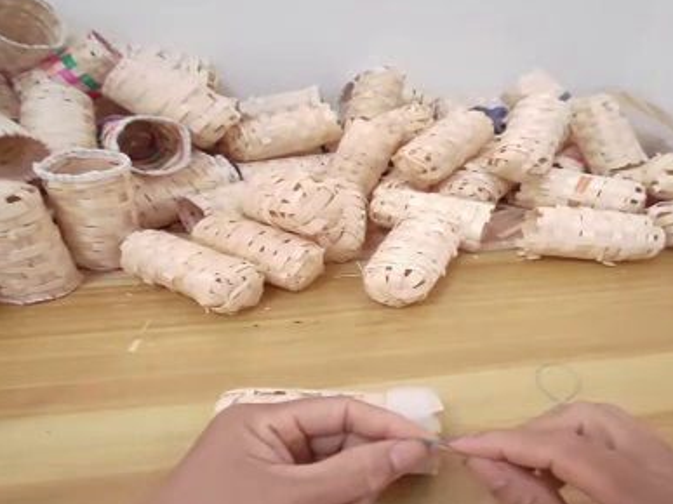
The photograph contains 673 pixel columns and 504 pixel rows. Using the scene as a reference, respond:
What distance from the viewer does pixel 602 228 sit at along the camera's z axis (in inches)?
17.70

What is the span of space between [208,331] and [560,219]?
305mm

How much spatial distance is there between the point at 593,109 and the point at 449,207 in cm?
24.9

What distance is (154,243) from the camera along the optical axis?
16.44 inches

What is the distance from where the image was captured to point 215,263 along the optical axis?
391 mm

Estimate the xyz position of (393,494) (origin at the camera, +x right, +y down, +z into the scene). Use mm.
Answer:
(28, 159, 258)

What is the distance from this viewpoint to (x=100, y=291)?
44.1 centimetres

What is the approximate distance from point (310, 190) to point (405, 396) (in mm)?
211

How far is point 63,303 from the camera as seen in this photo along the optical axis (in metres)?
0.426

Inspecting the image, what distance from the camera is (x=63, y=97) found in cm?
49.2

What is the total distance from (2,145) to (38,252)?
0.141 m

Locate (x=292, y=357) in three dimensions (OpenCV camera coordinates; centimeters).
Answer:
(-2.9, 9.4, 35.9)

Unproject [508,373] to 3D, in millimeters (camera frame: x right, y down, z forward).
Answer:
(110, 104, 343)

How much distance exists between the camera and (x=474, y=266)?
476 mm

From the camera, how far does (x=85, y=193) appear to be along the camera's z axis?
406 mm

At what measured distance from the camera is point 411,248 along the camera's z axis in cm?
41.4
